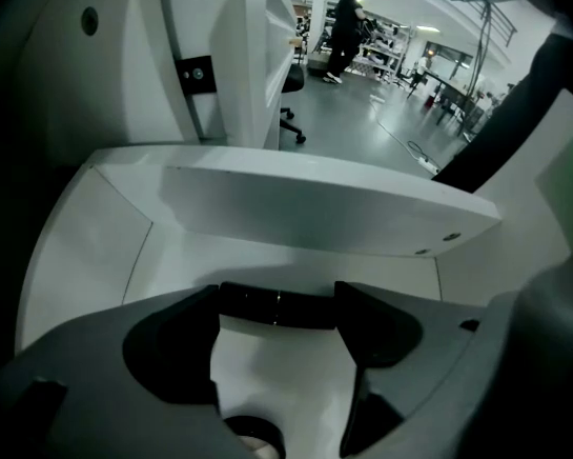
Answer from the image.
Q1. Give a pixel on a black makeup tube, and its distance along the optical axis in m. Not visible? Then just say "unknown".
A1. (x=275, y=304), 0.09 meters

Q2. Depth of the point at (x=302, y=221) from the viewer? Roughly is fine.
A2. 0.09 meters

